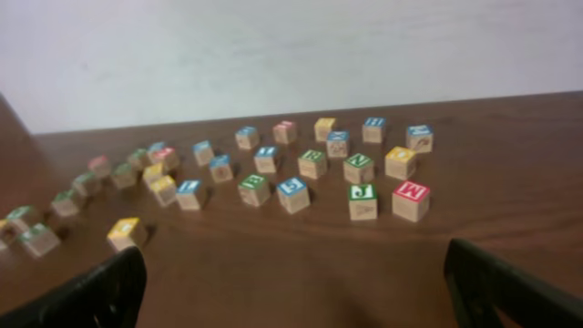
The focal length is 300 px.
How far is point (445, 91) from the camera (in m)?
0.542
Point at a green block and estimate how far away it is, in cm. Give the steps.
Pixel: (361, 191)
Edge pixels: (349, 192), (375, 192)
Size in pixels = 375 - 349 = 26 px
True size ~ 2.9 cm
Depth = focal length * true size / size in pixels = 300 * 2.9 / 26 = 33.5 cm
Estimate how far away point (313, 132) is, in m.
0.545
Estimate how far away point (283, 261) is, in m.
0.315
